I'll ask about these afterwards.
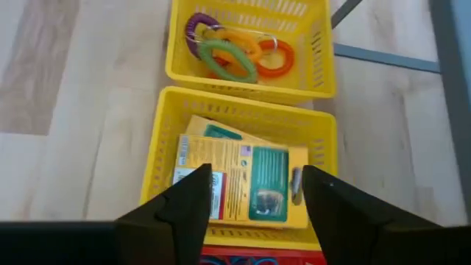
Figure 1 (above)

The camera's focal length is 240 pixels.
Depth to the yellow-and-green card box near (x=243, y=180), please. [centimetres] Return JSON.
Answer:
{"result_cm": 20.3}
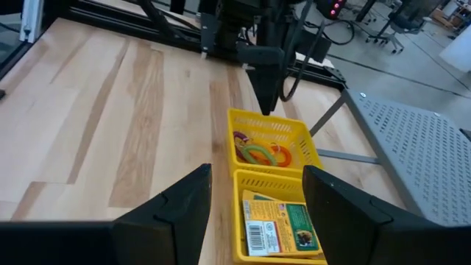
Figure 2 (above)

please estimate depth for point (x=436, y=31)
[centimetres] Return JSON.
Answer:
{"result_cm": 516.7}
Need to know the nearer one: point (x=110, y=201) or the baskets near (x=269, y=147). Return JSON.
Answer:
{"result": "point (x=110, y=201)"}
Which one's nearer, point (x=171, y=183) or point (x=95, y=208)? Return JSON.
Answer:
{"result": "point (x=95, y=208)"}
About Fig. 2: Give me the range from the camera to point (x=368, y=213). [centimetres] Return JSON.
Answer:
{"result_cm": 6.3}
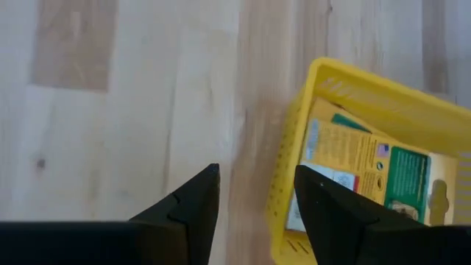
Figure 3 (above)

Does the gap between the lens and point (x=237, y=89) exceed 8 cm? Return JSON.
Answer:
{"result": true}
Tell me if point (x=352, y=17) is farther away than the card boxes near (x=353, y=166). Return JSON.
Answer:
{"result": true}
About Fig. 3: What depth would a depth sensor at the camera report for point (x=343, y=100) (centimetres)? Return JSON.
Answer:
{"result_cm": 15.8}
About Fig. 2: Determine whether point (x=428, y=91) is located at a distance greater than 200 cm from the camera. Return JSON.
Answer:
{"result": true}
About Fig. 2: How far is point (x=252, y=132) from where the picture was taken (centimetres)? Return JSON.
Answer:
{"result_cm": 43.2}
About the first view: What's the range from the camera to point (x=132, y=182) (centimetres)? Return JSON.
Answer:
{"result_cm": 21.9}
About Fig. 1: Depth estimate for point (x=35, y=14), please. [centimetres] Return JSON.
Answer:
{"result_cm": 23.4}
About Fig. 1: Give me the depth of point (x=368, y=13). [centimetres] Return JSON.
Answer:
{"result_cm": 33.2}
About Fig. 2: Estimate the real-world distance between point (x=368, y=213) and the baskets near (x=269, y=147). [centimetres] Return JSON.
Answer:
{"result_cm": 35.1}
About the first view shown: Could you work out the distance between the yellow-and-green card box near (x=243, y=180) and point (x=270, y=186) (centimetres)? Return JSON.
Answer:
{"result_cm": 2.5}
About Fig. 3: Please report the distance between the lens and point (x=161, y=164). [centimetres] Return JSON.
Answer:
{"result_cm": 16.4}
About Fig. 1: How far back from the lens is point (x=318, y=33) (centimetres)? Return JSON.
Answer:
{"result_cm": 24.7}
